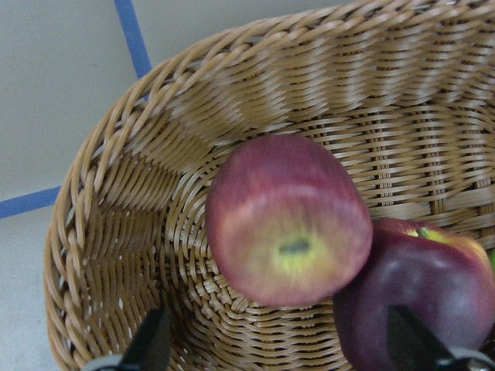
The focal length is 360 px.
The span of the dark red apple at pixel <288, 220> from edge to edge is 7.4 cm.
From where the picture was taken, the dark red apple at pixel <288, 220> is about 15.3 cm away.
